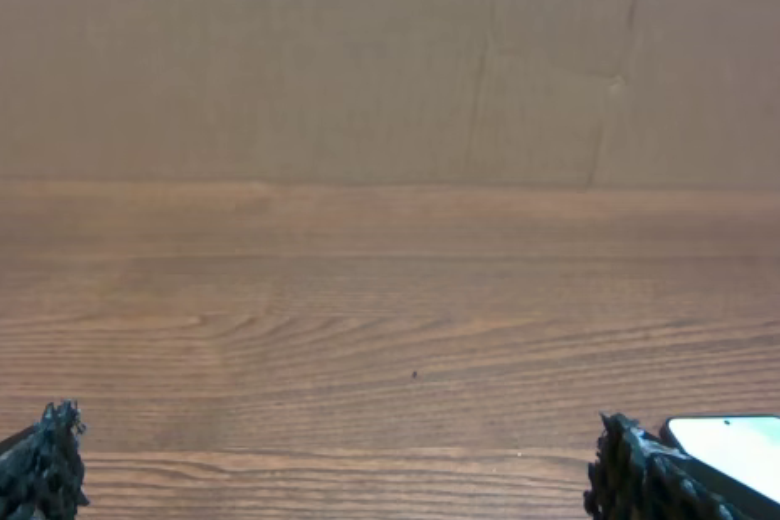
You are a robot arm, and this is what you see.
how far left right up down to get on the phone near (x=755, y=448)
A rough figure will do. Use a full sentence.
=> To line the gripper up with the phone near (x=755, y=448), it should move 23 centimeters right and 15 centimeters down.
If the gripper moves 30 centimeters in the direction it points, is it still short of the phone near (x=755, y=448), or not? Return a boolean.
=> False
